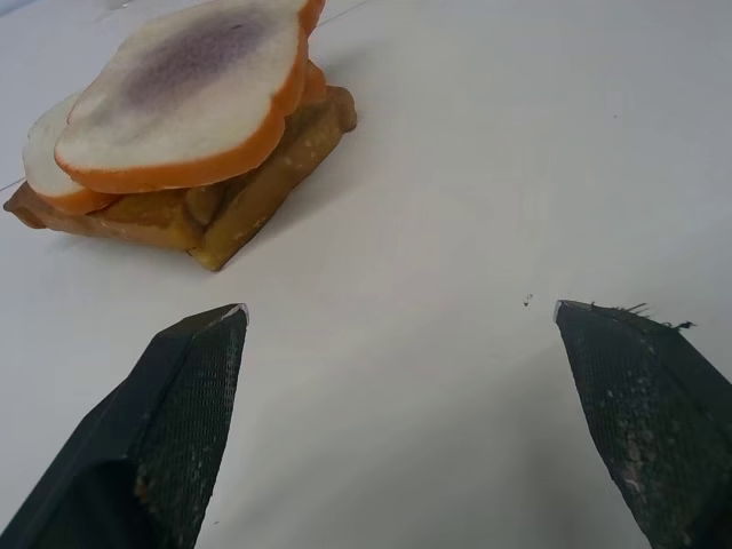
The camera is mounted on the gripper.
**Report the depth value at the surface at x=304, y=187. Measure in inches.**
8.7 in.

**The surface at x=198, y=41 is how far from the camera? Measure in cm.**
21.4 cm.

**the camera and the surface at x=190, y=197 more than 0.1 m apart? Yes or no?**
Yes.

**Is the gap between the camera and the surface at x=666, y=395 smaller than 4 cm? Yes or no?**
No.

